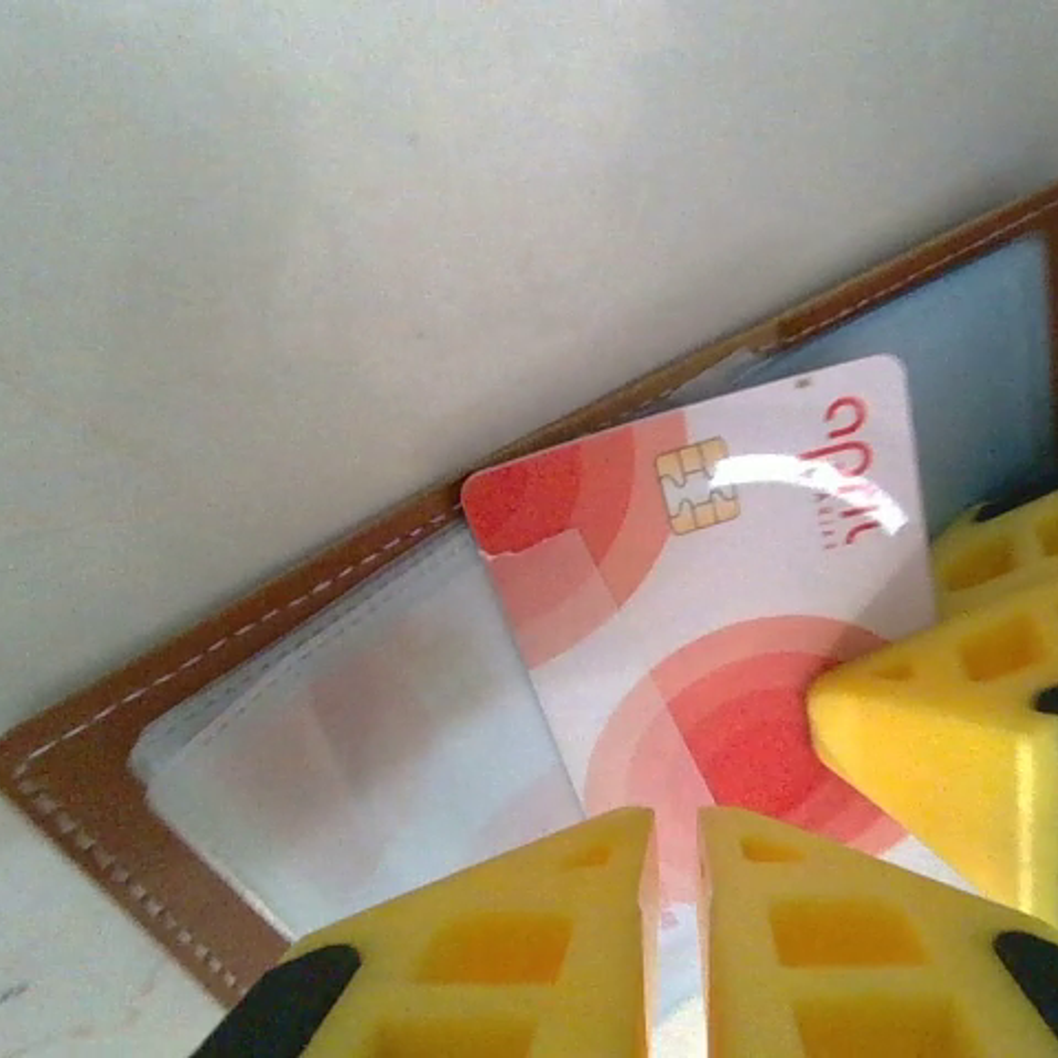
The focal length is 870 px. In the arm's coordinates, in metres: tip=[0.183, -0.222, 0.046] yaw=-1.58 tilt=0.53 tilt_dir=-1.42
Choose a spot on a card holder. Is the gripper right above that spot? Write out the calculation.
Card holder: at (56, 799)
Going straight down, the gripper lands at: (576, 731)
Error right in the image ≈ -0.058 m
Error up in the image ≈ 0.006 m (measured parallel to the ground, though from here the point appears below the landing spot)
Image right, in the arm's axes = (cos(yaw), sin(yaw)) = (cos(-1.58), sin(-1.58)) = (-0.009, -1.000)
Image up, in the arm's axes = (-sin(yaw), cos(yaw)) = (1.000, -0.009)
Move = error right × image right + error up × image up = -0.058 × (-0.009, -1.000) + 0.006 × (1.000, -0.009) = (0.007, 0.058) m
Goal = tip + move = (0.183, -0.222) + (0.007, 0.058) = (0.190, -0.164) m
Length of the move = √(0.007² + 0.058²) = 0.058 m
Lined up (within 0.02 m)? 0.058 ≥ 0.02, so no
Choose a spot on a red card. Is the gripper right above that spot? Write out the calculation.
Red card: at (706, 596)
Going straight down, the gripper lands at: (576, 731)
Error right in the image ≈ 0.018 m
Error up in the image ≈ 0.017 m
Image right, in the arm's axes = (cos(yaw), sin(yaw)) = (cos(-1.58), sin(-1.58)) = (-0.009, -1.000)
Image up, in the arm's axes = (-sin(yaw), cos(yaw)) = (1.000, -0.009)
Move = error right × image right + error up × image up = 0.018 × (-0.009, -1.000) + 0.017 × (1.000, -0.009) = (0.017, -0.018) m
Goal = tip + move = (0.183, -0.222) + (0.017, -0.018) = (0.200, -0.240) m
Length of the move = √(0.017² + (-0.018)²) = 0.025 m
Lined up (within 0.02 m)? 0.025 ≥ 0.02, so no
